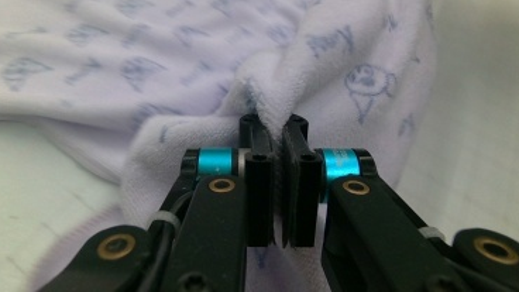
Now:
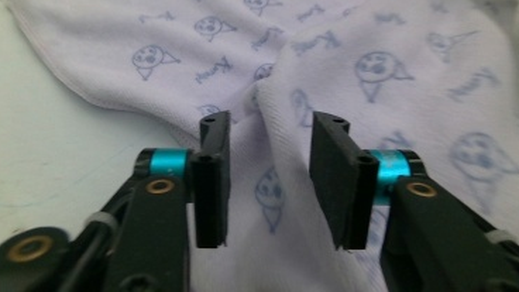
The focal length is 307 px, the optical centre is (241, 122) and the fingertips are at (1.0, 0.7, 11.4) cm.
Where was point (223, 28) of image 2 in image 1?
[96, 34]
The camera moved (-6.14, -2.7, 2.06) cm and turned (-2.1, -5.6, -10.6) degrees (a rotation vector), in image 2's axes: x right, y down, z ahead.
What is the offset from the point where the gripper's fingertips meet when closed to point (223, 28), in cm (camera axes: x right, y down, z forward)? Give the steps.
Same point in image 1: (96, 34)
Lens distortion: small
Without the rotation = (96, 34) rotated by (2.1, 5.6, 10.6) degrees = (148, 3)
Shift in x = 148 - 223 = -75 px
Pixels from centre = 148 - 241 = -93 px
Depth = (focal length × move right - pixels from centre × move ahead) / shift = (307 × (-6.14) - (-93) × 2.06) / (-75) = (-1884.98 - (-191.58)) / (-75) = -1693.4 / (-75) = 22.6 cm
Right of the camera = (x - centre x) × depth / focal length = (223 - 241) × 22.6 / 307 = -1.3 cm
Down from the camera = (y - centre y) × depth / focal length = (28 - 122) × 22.6 / 307 = -6.9 cm
Offset = (right, down, depth) - fingertips = (-1.3, -6.9, 22.6) - (1.0, 0.7, 11.4) = (-2.3, -7.6, 11.2) cm
Between the fingers? no
